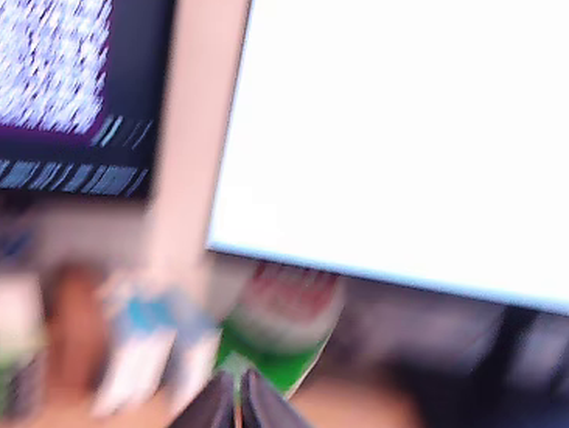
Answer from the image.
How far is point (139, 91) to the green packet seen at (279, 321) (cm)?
22 cm

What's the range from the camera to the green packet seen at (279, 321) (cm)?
60 cm

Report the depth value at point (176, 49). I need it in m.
0.55 m

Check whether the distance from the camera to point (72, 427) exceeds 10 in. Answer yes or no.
Yes

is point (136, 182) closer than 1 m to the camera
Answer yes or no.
Yes

